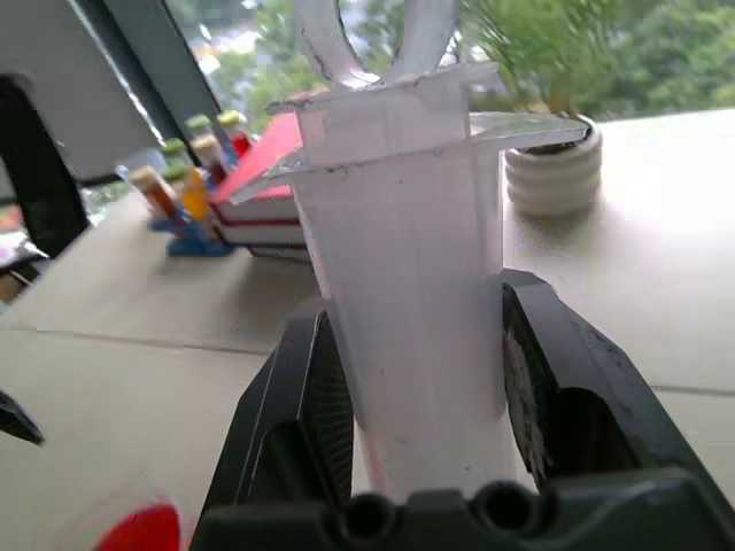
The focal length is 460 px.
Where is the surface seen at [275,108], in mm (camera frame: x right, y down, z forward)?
(-16, -31, 84)

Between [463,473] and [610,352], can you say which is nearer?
[610,352]

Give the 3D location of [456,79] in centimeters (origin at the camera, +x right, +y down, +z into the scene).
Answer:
(1.4, -3.0, 6.8)

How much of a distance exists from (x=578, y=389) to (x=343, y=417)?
4.4 cm

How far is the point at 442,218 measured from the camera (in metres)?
0.07

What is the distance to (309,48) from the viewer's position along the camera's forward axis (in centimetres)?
7.6

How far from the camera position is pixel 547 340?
6.7 cm

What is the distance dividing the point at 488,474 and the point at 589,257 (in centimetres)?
35.0

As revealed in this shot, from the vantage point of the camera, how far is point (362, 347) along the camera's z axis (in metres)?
0.09

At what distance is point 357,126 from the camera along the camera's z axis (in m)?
0.07

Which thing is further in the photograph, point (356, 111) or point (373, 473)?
point (373, 473)

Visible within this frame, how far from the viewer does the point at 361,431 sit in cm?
9.8

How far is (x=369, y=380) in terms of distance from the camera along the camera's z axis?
0.09 m

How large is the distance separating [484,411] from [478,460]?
0.040ft

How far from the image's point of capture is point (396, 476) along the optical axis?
0.10m

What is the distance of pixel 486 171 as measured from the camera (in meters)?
0.07

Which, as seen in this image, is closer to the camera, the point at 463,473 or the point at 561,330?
the point at 561,330

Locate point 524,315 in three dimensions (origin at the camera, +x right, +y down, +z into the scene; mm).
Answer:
(26, 6, 72)

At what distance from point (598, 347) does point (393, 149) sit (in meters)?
0.04

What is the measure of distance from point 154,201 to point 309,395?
0.61 metres

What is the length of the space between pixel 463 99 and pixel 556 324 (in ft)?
0.12
